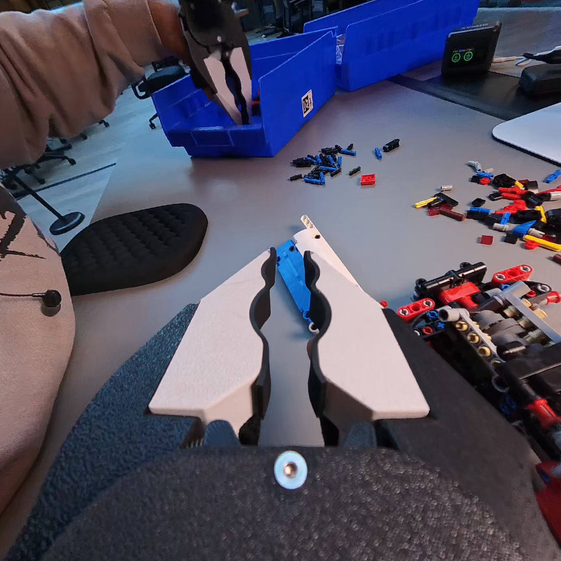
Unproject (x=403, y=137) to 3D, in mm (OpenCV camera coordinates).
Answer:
(171, -197, 367)

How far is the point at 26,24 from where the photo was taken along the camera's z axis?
0.345 meters

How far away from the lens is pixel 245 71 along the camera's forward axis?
40.8 centimetres

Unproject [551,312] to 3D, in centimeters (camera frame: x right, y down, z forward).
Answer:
(17.5, 2.0, 16.8)

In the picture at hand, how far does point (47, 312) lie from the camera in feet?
0.783

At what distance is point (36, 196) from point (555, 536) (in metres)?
2.651

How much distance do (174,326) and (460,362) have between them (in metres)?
0.149

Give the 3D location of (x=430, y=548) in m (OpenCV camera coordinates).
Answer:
(0.023, 0.040, 0.040)

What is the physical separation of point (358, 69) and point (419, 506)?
65.3cm

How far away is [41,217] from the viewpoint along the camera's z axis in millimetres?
2303

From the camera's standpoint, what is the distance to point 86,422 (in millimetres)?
63

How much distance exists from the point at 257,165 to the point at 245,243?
0.181 meters

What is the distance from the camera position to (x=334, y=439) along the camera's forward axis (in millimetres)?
155

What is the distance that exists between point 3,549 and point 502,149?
52.0 cm

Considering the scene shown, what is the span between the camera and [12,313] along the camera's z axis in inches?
8.42

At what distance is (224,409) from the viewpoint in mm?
66

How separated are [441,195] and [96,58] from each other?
18.70 inches

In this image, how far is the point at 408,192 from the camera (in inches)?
11.23
